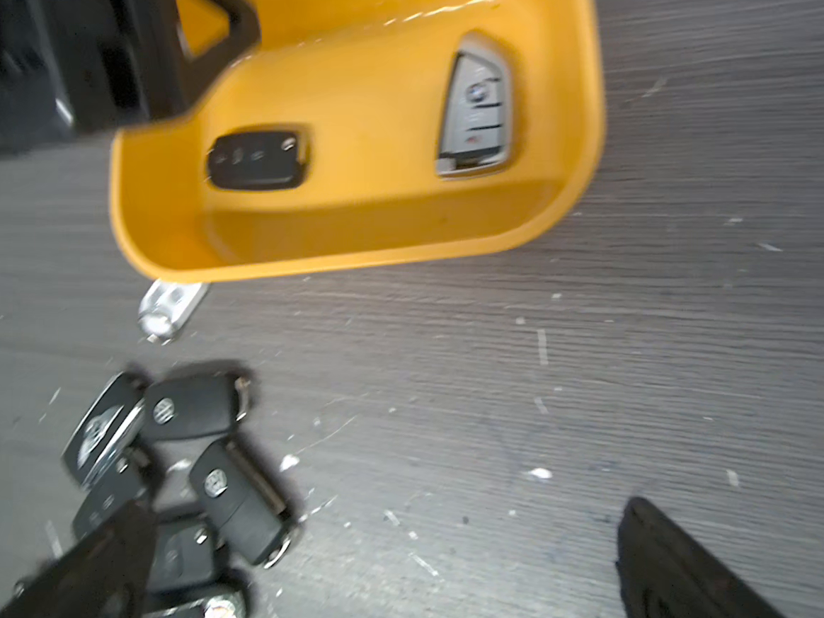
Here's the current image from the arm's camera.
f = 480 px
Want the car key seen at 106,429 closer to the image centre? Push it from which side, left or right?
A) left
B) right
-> A
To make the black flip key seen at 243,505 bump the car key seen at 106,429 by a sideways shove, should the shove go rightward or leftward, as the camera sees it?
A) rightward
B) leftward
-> B
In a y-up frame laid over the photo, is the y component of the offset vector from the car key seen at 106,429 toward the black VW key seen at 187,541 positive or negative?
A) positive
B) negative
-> B
